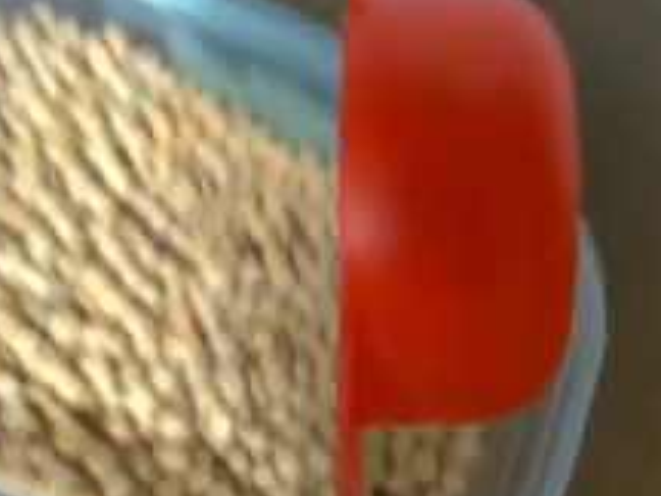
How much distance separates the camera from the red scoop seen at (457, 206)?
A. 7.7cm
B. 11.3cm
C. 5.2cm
B
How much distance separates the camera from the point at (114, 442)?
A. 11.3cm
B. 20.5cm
B
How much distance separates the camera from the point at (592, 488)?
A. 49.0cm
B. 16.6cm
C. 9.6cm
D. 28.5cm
D
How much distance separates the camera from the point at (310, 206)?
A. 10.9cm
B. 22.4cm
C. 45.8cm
B
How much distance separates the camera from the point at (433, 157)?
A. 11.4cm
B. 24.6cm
A
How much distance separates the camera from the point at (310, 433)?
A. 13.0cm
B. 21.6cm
B
